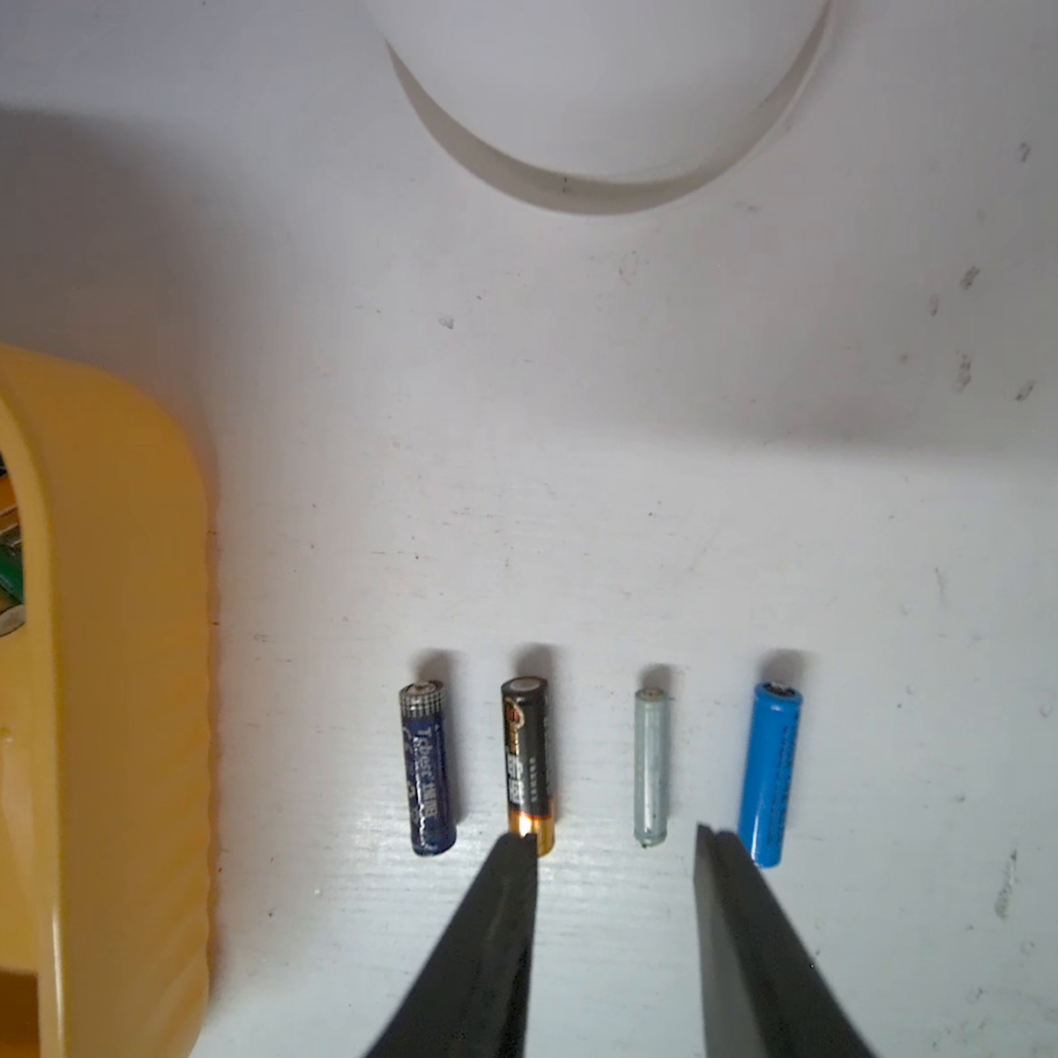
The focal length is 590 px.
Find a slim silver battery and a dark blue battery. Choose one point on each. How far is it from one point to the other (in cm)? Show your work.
Slim silver battery: pixel (651, 699), depth ≈ 17.7 cm
Dark blue battery: pixel (423, 696), depth ≈ 17.7 cm
Difference in the image plane ≈ 6.8 cm
Depth difference = 17.7 - 17.7 = 0.0 cm
Distance = √(difference in the image plane² + depth difference²) = √(6.8² + 0.0²) = 6.8 cm
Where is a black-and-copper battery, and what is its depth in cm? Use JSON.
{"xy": [523, 692], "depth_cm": 17.4}
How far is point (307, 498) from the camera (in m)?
0.18
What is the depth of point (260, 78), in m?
0.17
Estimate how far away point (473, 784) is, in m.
0.19
